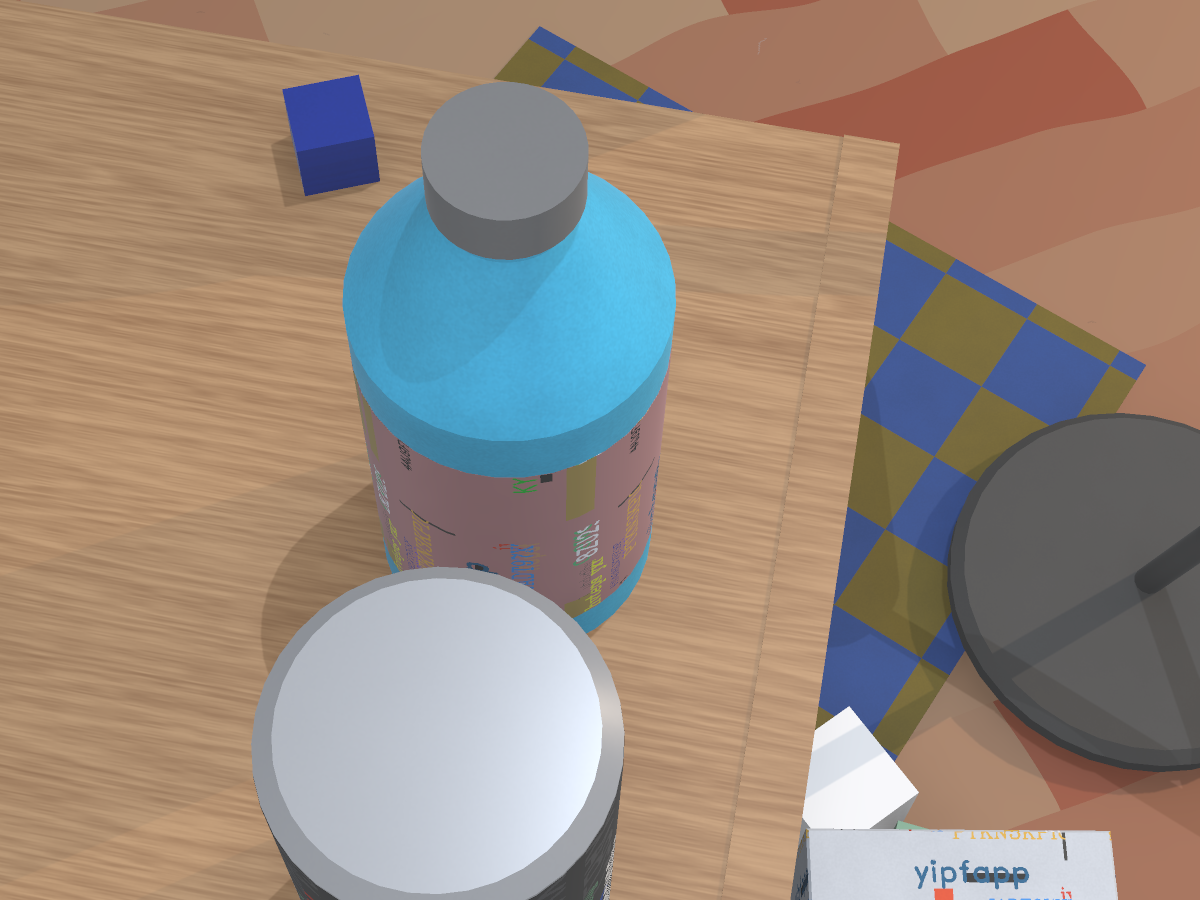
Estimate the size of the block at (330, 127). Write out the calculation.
Real size: about 2.9 cm
Opposite edges: (322, 82), (342, 188)
Size in pixels = sqrt((342 - 322)^2 + (188 - 82)^2) = 108 px
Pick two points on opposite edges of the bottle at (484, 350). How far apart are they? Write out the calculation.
Real size: about 6.4 cm
Opposite edges: (347, 335), (668, 370)
Size in pixels = sqrt((668 - 347)^2 + (370 - 335)^2) = 323 px
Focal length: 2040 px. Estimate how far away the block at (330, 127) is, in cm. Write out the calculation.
Distance = focal length * real size / size in pixels = 2040 * 2.9 / 108 = 54.8 cm
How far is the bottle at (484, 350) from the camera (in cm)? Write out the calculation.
Distance = focal length * real size / size in pixels = 2040 * 6.4 / 323 = 40.4 cm
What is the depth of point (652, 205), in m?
0.55
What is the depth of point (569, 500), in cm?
42.3
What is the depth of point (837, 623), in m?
0.86
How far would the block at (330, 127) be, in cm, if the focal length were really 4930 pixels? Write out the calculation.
Distance = focal length * real size / size in pixels = 4930 * 2.9 / 108 = 132.4 cm
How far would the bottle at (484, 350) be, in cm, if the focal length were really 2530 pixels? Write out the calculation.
Distance = focal length * real size / size in pixels = 2530 * 6.4 / 323 = 50.1 cm
